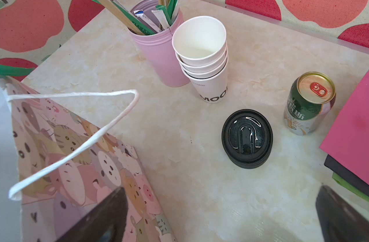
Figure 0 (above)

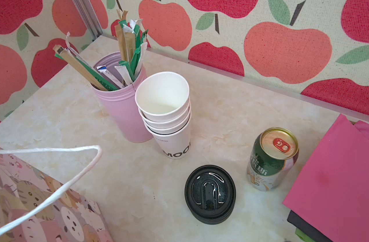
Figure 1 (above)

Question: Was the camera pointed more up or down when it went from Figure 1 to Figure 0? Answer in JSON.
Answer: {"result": "down"}

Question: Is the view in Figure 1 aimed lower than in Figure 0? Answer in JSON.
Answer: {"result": "no"}

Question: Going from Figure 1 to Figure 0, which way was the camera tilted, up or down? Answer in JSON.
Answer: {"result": "down"}

